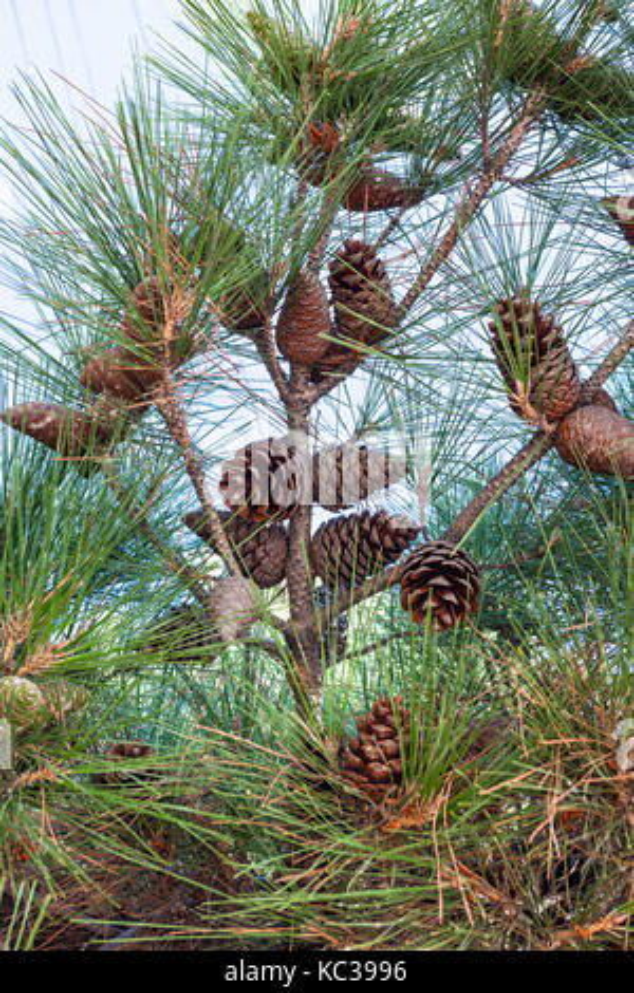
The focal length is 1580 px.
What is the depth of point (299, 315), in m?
1.104
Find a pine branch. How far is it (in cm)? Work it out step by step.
Position in the image: (476, 197)
Edges: (400, 317), (544, 91)
Size in pixels = √((544 - 400)² + (317 - 91)²) = 268 px
Physical size ≈ 19.4 cm
Depth = focal length × physical size / size in pixels = 1580 × 19.4 / 268 = 114.4 cm
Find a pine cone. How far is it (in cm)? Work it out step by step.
Position in the image: (356, 307)
Edges: (345, 375), (368, 246)
Size in pixels = √((368 - 345)² + (375 - 246)²) = 131 px
Physical size ≈ 9.4 cm
Depth = focal length × physical size / size in pixels = 1580 × 9.4 / 131 = 113.4 cm
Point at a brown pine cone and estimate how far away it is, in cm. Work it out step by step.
Position in the image: (533, 360)
Edges: (510, 301), (556, 419)
Size in pixels = √((556 - 510)² + (419 - 301)²) = 127 px
Physical size ≈ 8.4 cm
Depth = focal length × physical size / size in pixels = 1580 × 8.4 / 127 = 104.5 cm
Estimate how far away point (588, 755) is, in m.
0.901
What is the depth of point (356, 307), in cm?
112.5
